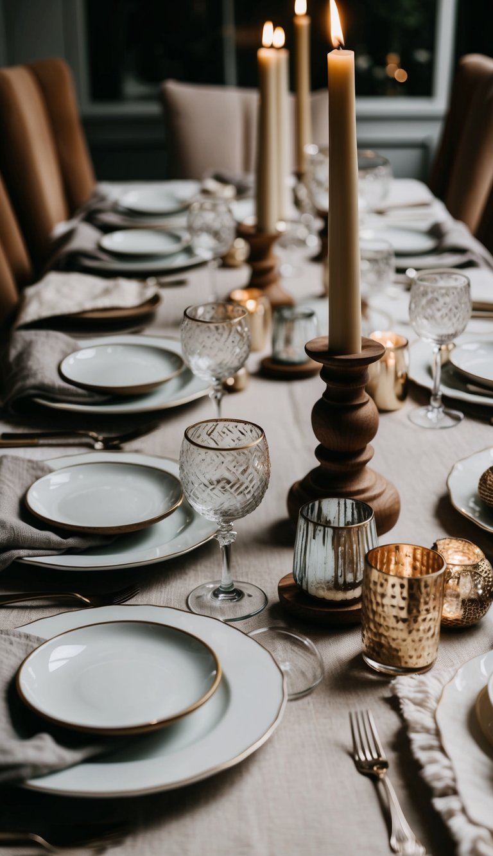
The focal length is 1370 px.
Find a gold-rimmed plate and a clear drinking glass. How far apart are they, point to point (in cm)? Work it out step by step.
Gold-rimmed plate: pixel (119, 677), depth ≈ 114.6 cm
Clear drinking glass: pixel (223, 501), depth ≈ 123.6 cm
Gap in the image plane ≈ 16.5 cm
Depth gap = 123.6 − 114.6 = 9.0 cm
Distance = √(gap in the image plane² + depth gap²) = √(16.5² + 9.0²) = 18.8 cm
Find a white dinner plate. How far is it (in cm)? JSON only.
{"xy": [189, 734], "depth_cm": 109.0}
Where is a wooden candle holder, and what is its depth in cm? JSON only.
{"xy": [346, 437], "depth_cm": 135.7}
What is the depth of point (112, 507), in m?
1.433
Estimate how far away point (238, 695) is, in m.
1.122
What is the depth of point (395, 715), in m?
1.151
